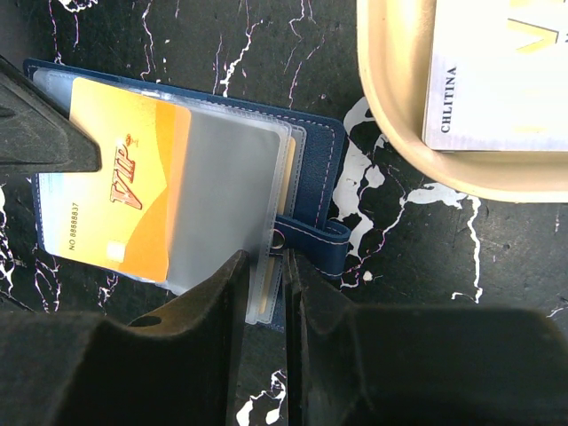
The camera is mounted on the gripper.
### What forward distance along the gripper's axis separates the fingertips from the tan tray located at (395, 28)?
About 30mm.

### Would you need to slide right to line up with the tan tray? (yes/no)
Yes.

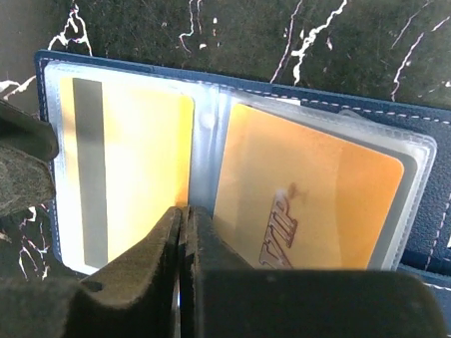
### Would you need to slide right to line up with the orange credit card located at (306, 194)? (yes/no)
Yes.

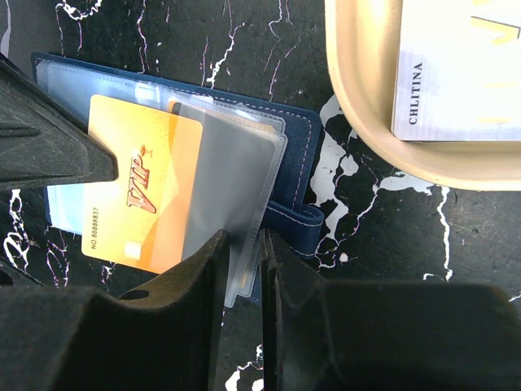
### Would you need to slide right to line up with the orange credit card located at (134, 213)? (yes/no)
No.

